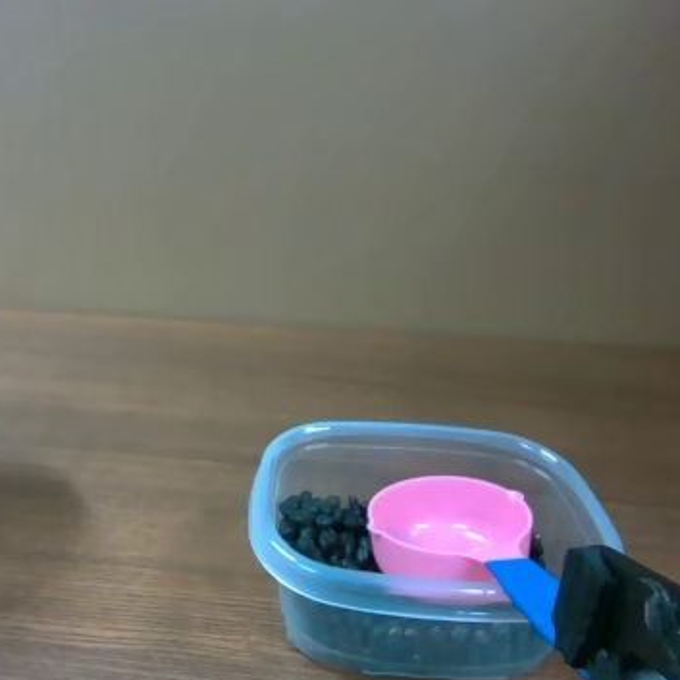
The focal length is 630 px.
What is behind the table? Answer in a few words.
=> A plain greyish wall or panel
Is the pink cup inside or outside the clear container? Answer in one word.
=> Inside
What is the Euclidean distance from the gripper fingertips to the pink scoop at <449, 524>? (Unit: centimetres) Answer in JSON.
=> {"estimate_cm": 23.8}
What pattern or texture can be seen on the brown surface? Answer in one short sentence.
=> It has a streaky wood grain.
